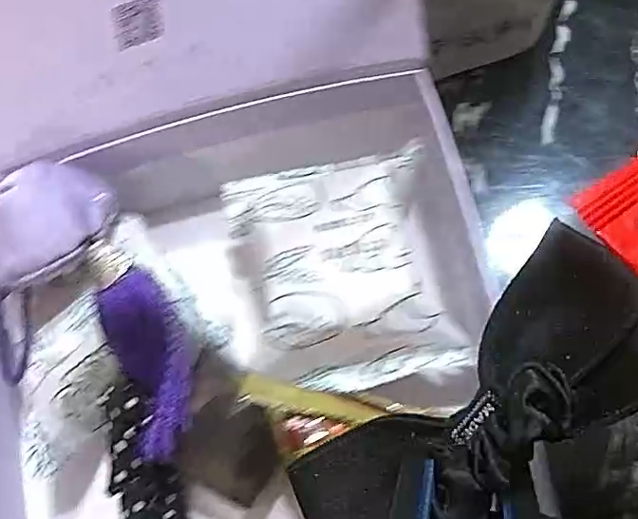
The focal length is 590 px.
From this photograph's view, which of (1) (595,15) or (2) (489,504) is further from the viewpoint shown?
(1) (595,15)

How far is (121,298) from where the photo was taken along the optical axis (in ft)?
0.709

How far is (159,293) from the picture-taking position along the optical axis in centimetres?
22.0

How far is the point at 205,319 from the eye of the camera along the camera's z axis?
241 mm

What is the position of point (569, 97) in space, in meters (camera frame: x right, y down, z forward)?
(0.141, -0.098, 0.313)

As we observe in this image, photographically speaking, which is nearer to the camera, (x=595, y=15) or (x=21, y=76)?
(x=21, y=76)

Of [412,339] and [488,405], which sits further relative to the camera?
[412,339]

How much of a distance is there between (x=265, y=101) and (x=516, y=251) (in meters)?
0.137

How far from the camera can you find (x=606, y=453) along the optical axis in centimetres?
21.5

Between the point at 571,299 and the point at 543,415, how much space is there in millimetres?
29

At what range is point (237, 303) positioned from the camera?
26.1cm

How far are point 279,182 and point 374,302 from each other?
7.2cm

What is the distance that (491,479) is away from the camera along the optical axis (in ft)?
0.347

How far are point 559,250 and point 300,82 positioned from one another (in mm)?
170

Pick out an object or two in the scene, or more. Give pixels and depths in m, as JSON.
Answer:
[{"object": "purple tassel", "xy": [149, 346], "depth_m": 0.219}, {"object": "small black drawstring pouch", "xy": [567, 336], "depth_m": 0.119}, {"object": "spotted strap", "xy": [154, 517], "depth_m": 0.214}, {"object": "lilac pouch", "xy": [45, 222], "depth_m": 0.229}]

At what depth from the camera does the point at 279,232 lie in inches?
9.51

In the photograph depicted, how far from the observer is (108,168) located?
0.267m

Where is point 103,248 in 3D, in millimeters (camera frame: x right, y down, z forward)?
(-89, -6, 230)
